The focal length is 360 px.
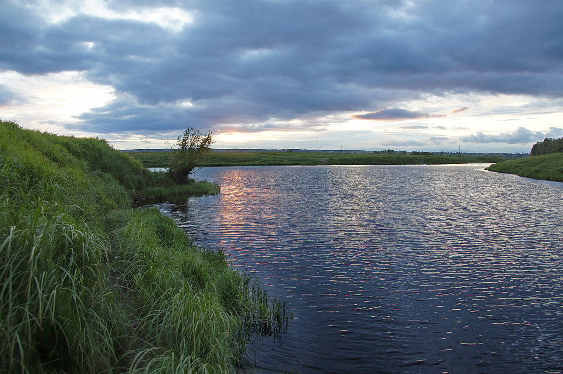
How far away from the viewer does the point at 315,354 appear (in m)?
8.77

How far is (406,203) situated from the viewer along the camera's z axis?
3328 centimetres

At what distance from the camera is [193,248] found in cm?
1495

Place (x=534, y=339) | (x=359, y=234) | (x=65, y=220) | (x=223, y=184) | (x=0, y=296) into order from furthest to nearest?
(x=223, y=184)
(x=359, y=234)
(x=534, y=339)
(x=65, y=220)
(x=0, y=296)

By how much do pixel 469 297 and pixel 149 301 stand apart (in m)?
10.2

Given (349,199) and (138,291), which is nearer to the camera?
(138,291)

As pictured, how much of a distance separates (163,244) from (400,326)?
31.7ft

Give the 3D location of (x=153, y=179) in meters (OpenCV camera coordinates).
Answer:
(-14.70, -0.86, 41.44)

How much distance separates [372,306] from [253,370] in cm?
506

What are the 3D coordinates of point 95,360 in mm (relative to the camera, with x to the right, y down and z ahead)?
(-2893, 2693, 5590)

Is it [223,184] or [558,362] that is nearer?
[558,362]

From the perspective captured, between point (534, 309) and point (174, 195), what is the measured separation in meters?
36.0

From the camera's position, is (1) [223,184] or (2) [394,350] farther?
(1) [223,184]

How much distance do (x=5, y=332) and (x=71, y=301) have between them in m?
0.97

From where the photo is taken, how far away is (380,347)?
9.16 m

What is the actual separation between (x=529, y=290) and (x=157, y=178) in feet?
124

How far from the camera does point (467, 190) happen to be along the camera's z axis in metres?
46.2

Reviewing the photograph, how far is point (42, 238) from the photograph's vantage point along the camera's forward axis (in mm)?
6121

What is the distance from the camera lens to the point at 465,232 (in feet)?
70.4

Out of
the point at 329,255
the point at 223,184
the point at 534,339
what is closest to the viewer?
the point at 534,339

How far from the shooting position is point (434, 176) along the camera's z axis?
7975cm

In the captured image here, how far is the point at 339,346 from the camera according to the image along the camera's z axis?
922 centimetres

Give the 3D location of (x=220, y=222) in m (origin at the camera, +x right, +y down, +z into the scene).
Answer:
(-4.24, 2.47, 24.95)
